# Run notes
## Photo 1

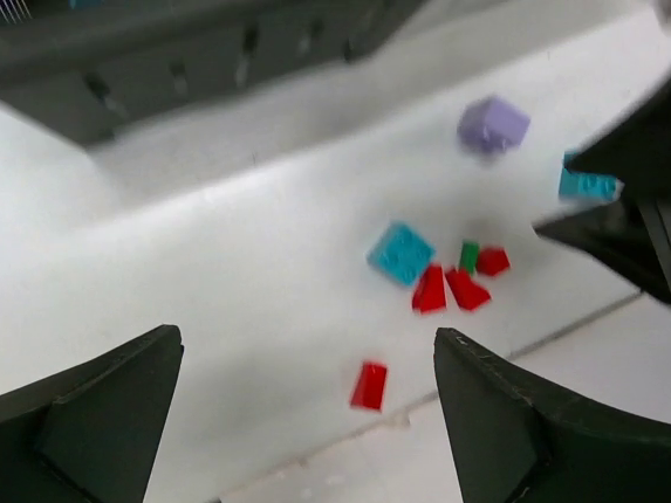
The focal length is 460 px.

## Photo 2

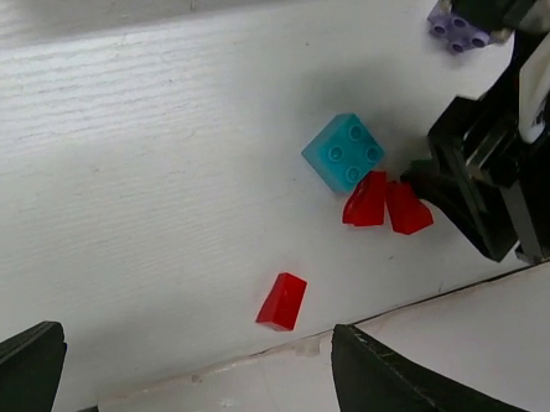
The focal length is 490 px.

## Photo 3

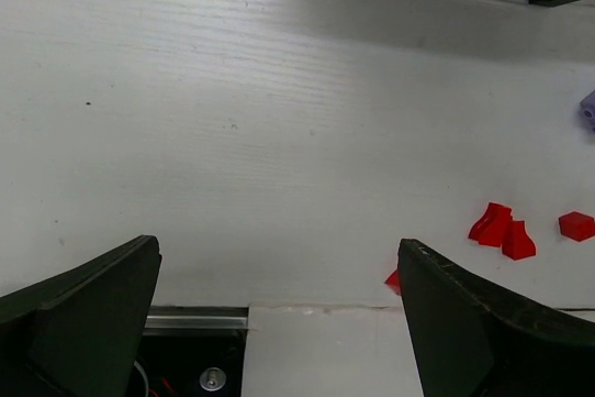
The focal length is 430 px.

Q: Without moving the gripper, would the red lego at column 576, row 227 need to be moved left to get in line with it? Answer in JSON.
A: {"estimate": true}
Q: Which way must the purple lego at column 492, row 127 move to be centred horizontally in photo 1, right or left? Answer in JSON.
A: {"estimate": "left"}
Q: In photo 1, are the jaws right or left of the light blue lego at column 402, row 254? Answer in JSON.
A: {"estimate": "left"}
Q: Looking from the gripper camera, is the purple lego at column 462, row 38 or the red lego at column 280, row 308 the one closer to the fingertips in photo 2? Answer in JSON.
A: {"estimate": "red lego"}
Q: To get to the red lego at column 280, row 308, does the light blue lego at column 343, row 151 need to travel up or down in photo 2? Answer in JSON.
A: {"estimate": "down"}
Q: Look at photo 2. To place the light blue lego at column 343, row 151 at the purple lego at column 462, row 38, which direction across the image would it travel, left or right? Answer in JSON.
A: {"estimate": "right"}
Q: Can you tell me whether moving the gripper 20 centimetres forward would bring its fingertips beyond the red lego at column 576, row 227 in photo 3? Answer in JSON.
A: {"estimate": true}
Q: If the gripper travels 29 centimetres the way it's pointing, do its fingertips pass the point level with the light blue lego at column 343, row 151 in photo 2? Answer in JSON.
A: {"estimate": true}
